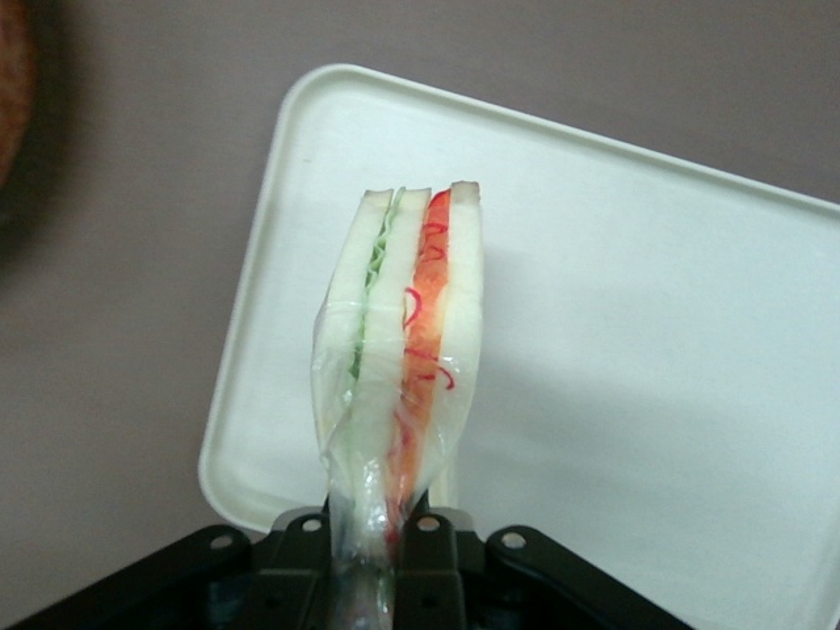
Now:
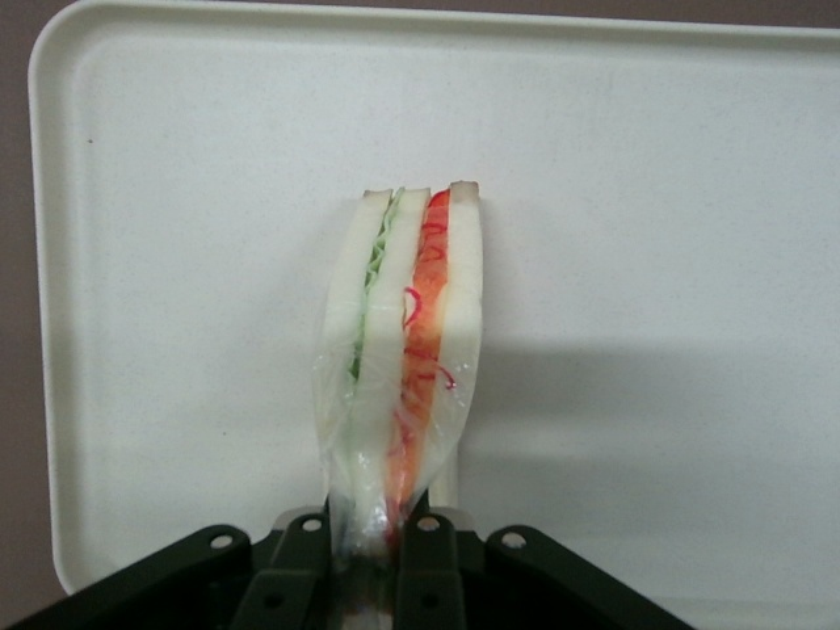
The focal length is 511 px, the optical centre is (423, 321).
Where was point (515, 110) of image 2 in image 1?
[628, 215]
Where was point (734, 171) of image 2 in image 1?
[780, 298]
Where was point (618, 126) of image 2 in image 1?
[702, 245]
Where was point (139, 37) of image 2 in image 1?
[366, 95]
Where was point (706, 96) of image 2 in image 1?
[773, 238]
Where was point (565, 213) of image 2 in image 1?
[645, 298]
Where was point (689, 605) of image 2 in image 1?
hidden
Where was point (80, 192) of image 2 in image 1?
[291, 196]
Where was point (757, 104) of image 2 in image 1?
[810, 253]
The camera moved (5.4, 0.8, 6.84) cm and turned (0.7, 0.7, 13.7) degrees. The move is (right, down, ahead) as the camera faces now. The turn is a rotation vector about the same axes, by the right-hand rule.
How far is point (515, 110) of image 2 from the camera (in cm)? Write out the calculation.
Same point in image 1: (628, 215)
Lens distortion: small
Corrected for the turn = (628, 215) rotated by (-0.7, -0.7, -13.7) degrees = (590, 177)
Parallax in x = 590 - 515 = 75 px
Pixels from centre = 590 - 423 = 167 px
Depth = (focal length * move right - pixels from centre * move ahead) / parallax = (511 * 5.4 - 167 * 6.84) / 75 = (2759.4 - 1142.28) / 75 = 1617.12 / 75 = 21.6 cm
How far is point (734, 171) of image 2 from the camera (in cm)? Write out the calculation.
Same point in image 1: (780, 298)
Lens distortion: small
Corrected for the turn = (780, 298) rotated by (-0.7, -0.7, -13.7) degrees = (756, 222)
Parallax in y = 222 - 171 = 51 px
Pixels from centre = 222 - 321 = -99 px
Depth = (focal length * move down - pixels from centre * move ahead) / parallax = (511 * 0.8 - (-99) * 6.84) / 51 = (408.8 - (-677.16)) / 51 = 1085.96 / 51 = 21.3 cm
